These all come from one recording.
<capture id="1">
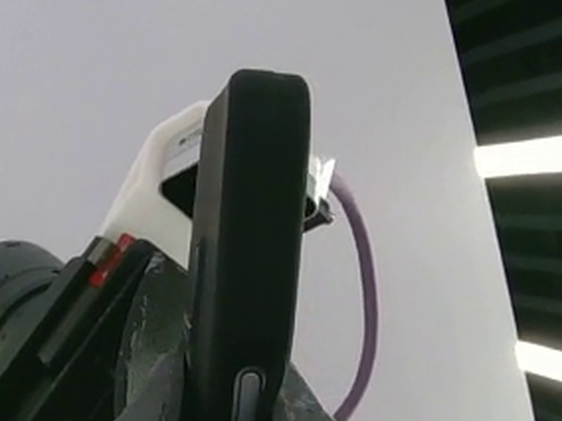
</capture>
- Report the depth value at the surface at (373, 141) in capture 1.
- 904 millimetres.
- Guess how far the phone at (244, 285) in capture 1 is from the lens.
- 106 millimetres.
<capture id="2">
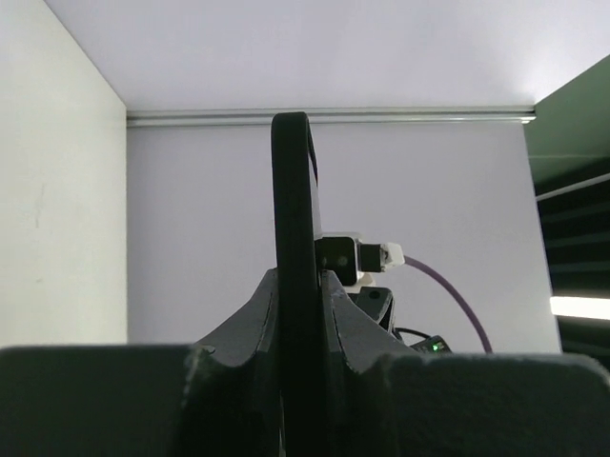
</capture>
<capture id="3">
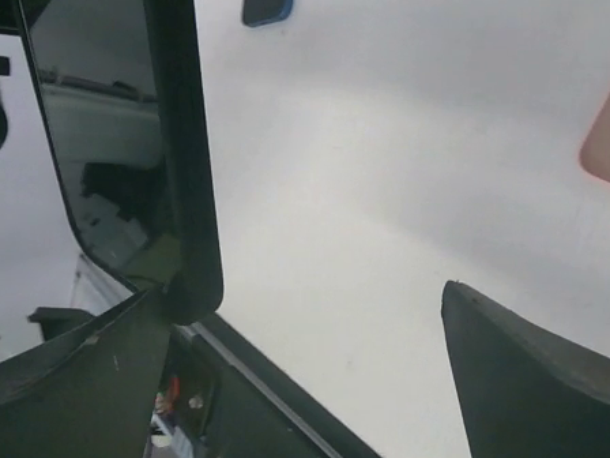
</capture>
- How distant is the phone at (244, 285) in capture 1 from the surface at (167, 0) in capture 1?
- 783 millimetres.
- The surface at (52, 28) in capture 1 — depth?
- 808 millimetres.
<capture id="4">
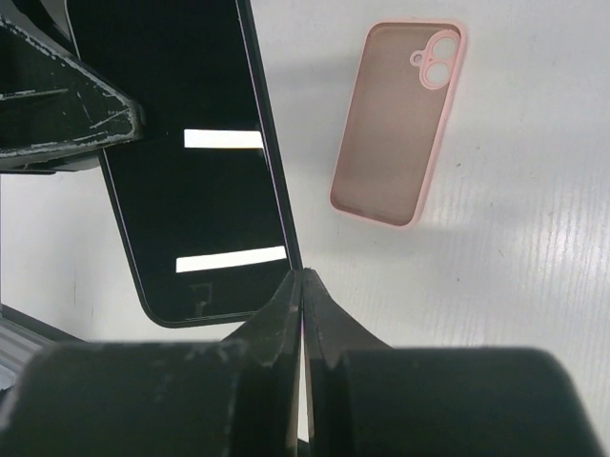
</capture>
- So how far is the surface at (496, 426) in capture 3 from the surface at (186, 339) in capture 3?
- 482 millimetres.
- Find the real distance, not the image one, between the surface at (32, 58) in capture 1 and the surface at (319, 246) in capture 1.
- 362 millimetres.
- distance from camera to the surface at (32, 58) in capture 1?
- 801 millimetres.
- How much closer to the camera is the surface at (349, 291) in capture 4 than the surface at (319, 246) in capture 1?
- 555 millimetres.
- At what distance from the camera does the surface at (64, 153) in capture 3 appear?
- 162 millimetres.
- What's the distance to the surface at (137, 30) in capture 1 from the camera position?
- 833 millimetres.
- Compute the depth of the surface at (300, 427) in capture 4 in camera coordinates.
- 83 millimetres.
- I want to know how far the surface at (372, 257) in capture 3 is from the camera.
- 378 millimetres.
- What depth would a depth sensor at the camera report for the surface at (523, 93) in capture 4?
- 244 millimetres.
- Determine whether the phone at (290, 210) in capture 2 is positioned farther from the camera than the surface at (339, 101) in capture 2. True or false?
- False.
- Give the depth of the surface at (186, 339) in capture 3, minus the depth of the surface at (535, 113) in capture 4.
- 312 millimetres.
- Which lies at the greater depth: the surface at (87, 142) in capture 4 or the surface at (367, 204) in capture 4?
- The surface at (367, 204) in capture 4.
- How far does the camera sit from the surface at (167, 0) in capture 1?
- 844 millimetres.
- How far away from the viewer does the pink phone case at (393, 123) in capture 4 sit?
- 284 millimetres.
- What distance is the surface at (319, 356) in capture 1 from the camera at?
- 864 millimetres.
